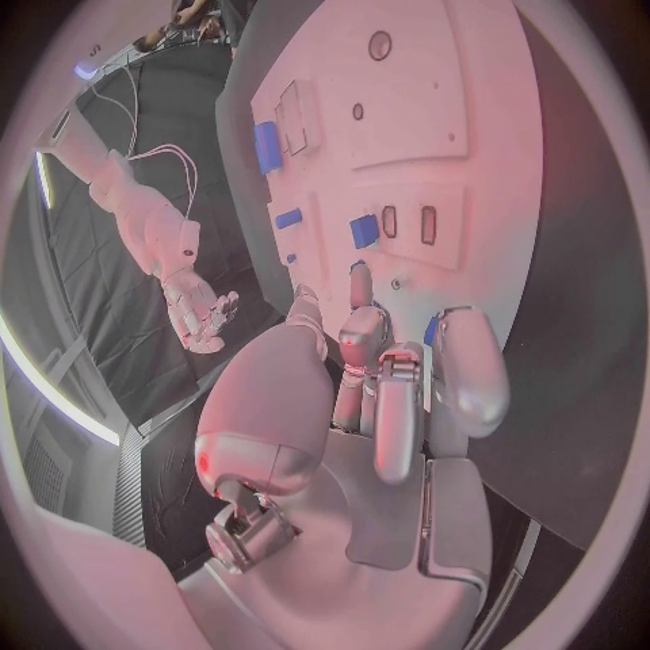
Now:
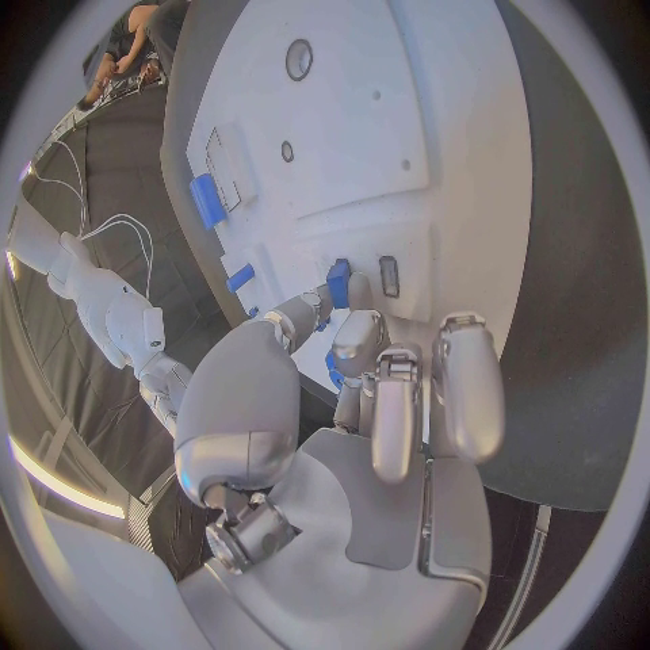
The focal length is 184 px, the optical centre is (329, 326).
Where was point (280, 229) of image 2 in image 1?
[337, 178]
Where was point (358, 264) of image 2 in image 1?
[402, 212]
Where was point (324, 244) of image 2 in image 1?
[375, 193]
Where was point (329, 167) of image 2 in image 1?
[392, 129]
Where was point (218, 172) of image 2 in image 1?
[287, 120]
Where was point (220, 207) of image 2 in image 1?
[278, 154]
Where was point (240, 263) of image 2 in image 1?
[289, 206]
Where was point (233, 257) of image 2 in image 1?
[282, 203]
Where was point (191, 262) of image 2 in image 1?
[228, 215]
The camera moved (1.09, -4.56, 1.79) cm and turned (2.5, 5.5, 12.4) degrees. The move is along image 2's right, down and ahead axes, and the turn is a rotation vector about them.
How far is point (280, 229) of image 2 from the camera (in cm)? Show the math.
In image 1: (337, 178)
Lens distortion: too large to triangulate
Estimated depth ≈ 16.9 cm
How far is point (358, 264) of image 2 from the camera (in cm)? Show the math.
In image 1: (402, 212)
Lens distortion: too large to triangulate
Estimated depth ≈ 12.9 cm
